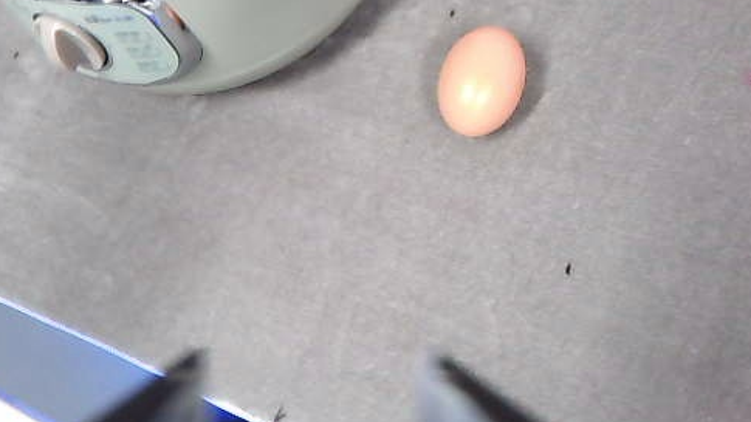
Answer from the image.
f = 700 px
grip width for the egg	0.042 m
